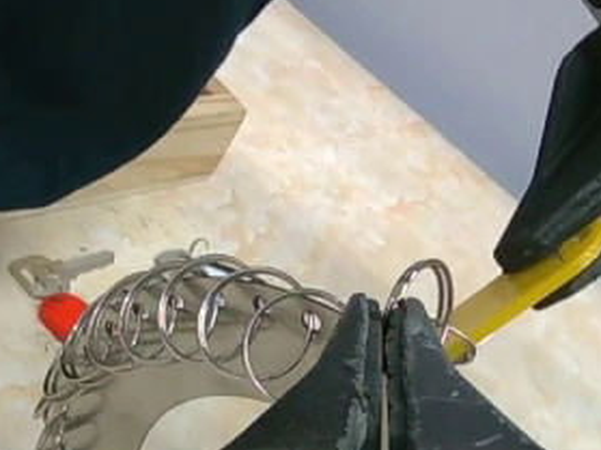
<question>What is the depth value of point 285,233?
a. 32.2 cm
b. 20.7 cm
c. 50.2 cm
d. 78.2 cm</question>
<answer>c</answer>
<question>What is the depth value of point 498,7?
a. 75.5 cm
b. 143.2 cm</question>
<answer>a</answer>
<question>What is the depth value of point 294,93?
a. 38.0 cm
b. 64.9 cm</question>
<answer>b</answer>
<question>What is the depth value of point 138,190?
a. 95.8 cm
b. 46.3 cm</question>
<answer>b</answer>
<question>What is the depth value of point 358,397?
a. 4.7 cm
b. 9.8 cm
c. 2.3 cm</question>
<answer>b</answer>
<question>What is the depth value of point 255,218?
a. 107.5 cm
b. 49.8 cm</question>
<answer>b</answer>
